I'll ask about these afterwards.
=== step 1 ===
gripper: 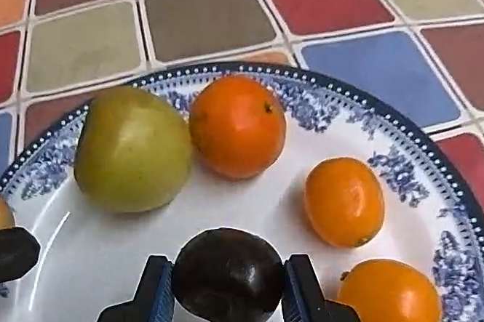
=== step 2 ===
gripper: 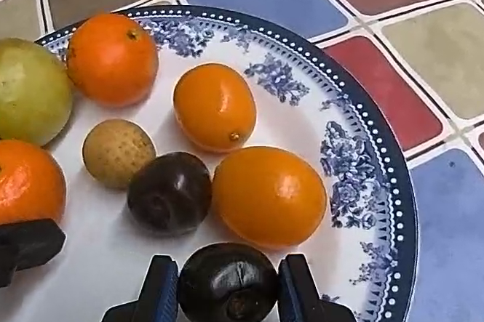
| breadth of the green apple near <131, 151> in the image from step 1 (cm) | 4 |
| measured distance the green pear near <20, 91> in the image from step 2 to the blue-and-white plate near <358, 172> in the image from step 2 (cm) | 13 |
